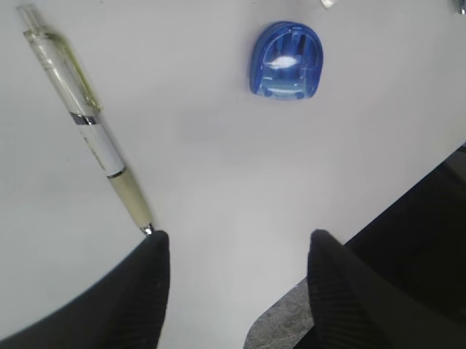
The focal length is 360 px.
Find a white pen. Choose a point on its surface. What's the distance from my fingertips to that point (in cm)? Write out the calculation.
Where the fingertips would meet: pixel (240, 257), depth ≈ 12.0 cm
White pen: pixel (87, 128), depth ≈ 19.4 cm
Ahead = object depth − fingertip depth = 19.4 − 12.0 = 7.4 cm
Right of the fingertips ≈ -8.1 cm
Down from the fingertips ≈ -5.0 cm
Total distance = √(ahead² + right² + down²) = √(7.4² + (-8.1)² + (-5.0)²) = 12.1 cm
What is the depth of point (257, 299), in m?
0.27
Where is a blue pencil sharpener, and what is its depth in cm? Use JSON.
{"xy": [285, 61], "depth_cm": 18.6}
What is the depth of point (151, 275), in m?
0.10
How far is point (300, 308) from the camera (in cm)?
138.0
